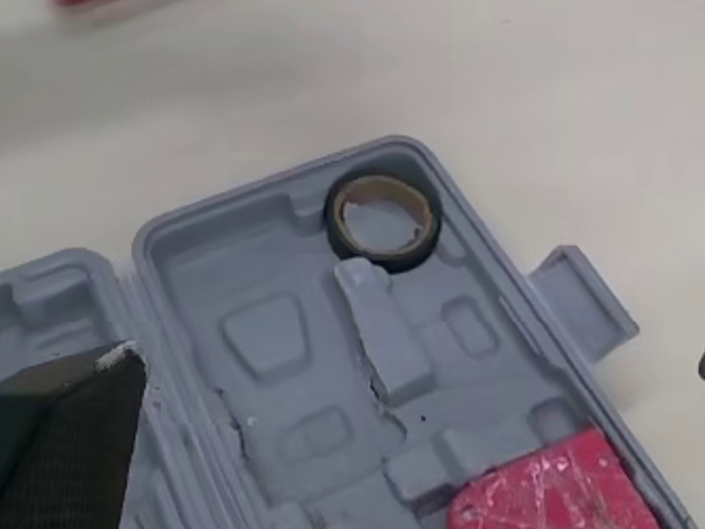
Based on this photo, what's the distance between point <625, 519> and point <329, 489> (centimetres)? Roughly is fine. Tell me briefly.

Around 9 cm, point to point.

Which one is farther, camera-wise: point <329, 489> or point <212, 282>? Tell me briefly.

Point <212, 282>.

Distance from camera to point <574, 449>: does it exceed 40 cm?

No.

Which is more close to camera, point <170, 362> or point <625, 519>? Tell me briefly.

Should be point <625, 519>.

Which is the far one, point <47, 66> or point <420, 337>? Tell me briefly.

My answer is point <47, 66>.

